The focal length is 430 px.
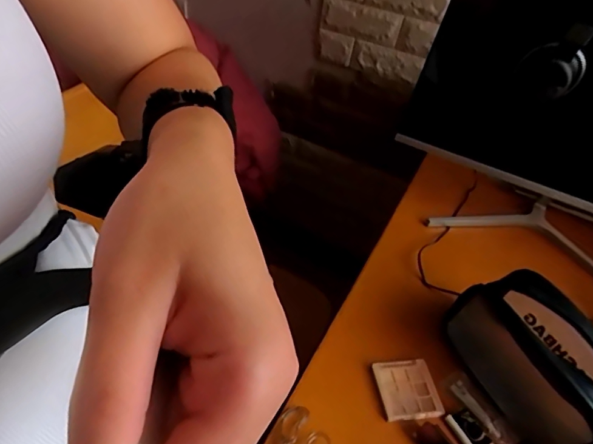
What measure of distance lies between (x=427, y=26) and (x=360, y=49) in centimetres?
15.0

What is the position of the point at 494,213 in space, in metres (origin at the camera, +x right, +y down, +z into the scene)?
(0.348, -0.012, 0.813)

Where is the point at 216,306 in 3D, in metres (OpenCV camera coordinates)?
(-0.022, 0.023, 0.115)

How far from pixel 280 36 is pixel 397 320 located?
0.825 m

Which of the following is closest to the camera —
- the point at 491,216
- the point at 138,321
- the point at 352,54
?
the point at 138,321

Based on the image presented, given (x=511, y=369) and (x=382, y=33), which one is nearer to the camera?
(x=511, y=369)

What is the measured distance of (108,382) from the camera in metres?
0.103

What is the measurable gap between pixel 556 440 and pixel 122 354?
534 mm

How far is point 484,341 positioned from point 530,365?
0.200 ft

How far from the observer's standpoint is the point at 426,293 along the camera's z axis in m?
0.658

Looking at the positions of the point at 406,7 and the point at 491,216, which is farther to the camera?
the point at 406,7

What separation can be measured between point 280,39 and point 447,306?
82.2 cm

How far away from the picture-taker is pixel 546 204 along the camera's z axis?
0.826 m

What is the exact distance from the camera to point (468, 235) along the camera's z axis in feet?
2.487

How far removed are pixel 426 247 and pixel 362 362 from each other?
237 millimetres

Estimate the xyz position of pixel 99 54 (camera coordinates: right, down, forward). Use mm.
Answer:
(-126, -106, 268)

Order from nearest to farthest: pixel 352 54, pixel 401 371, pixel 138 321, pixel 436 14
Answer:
pixel 138 321 < pixel 401 371 < pixel 436 14 < pixel 352 54

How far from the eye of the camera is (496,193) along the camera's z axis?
2.759 feet

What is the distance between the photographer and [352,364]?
0.567 metres

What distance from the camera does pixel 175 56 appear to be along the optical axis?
29.9 cm

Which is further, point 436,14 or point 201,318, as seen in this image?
point 436,14

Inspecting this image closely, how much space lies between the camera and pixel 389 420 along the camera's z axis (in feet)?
1.712

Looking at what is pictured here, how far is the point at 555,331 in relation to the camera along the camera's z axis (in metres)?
0.562
